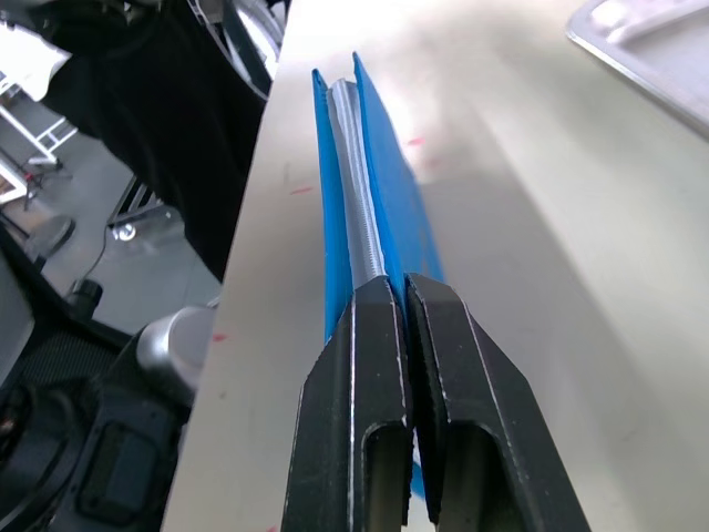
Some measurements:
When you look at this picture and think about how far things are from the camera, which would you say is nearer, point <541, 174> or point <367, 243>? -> point <367, 243>
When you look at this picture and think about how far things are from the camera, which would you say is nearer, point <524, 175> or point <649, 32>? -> point <524, 175>
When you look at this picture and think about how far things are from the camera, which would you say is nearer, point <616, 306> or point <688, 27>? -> point <616, 306>
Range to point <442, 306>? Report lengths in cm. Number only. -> 7.4
